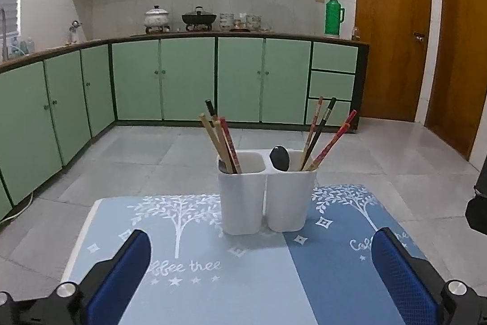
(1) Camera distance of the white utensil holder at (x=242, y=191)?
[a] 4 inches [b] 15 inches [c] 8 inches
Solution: b
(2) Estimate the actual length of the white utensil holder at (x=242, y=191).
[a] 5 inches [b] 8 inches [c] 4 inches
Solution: a
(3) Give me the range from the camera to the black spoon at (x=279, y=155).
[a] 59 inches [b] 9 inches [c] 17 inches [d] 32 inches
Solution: c
